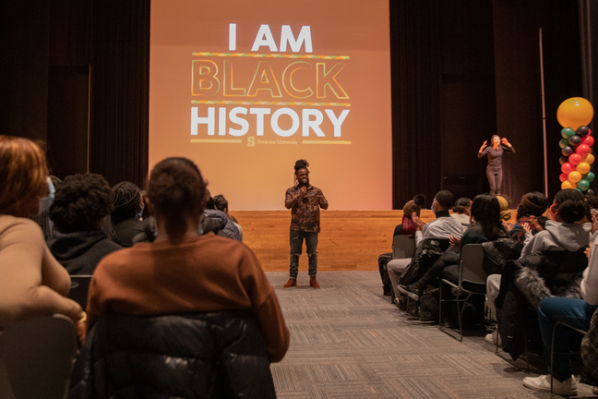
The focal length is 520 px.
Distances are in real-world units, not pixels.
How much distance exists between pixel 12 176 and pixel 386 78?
8.94m

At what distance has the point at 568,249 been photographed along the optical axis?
2656 mm

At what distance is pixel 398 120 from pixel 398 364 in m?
7.23

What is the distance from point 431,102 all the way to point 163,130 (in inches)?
198

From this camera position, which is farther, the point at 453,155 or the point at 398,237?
the point at 453,155

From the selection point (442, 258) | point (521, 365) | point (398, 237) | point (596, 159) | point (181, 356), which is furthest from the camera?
point (596, 159)

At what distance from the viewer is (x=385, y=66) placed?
9592 mm

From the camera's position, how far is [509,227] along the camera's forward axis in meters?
4.31

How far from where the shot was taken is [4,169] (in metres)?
1.23

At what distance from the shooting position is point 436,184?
393 inches

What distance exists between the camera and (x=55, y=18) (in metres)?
8.98

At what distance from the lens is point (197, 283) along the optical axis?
3.52ft

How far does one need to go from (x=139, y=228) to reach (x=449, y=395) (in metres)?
1.72

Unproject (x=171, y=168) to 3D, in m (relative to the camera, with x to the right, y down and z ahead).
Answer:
(-0.28, -0.07, 1.14)

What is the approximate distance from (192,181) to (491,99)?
9.87 meters

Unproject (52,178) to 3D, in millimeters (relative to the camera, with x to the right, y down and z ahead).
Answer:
(-1329, -112, 2757)

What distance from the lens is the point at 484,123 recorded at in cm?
1005

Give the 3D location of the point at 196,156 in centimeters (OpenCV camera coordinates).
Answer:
(-178, -74, 887)

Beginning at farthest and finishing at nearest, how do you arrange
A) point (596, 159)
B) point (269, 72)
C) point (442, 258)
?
1. point (269, 72)
2. point (596, 159)
3. point (442, 258)

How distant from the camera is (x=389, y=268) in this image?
4.59 meters

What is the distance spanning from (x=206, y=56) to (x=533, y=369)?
7577 millimetres

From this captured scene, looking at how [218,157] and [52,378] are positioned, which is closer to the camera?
[52,378]
